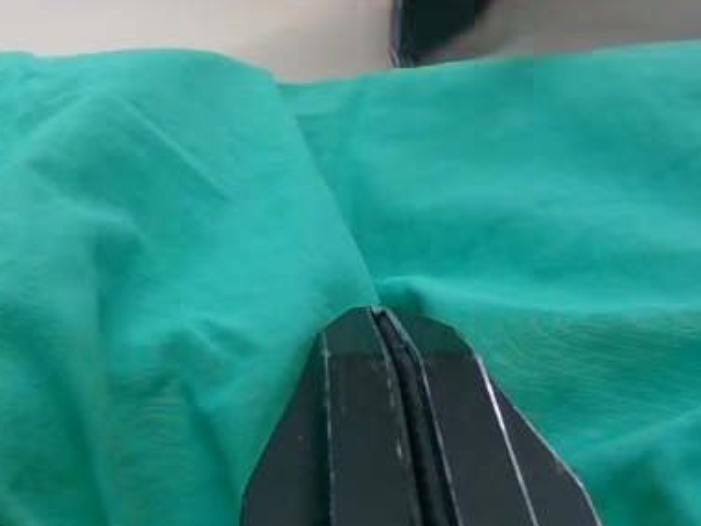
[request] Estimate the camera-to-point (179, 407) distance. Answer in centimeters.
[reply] 8.9 centimeters
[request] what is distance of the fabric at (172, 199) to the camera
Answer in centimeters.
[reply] 11.7 centimeters
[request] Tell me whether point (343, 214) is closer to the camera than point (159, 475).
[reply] no
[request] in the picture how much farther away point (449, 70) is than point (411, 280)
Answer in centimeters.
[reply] 4.2 centimeters
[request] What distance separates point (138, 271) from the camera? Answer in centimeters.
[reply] 10.4 centimeters
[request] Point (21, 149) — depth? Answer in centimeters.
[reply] 11.8 centimeters
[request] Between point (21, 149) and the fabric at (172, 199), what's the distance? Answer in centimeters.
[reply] 2.8 centimeters
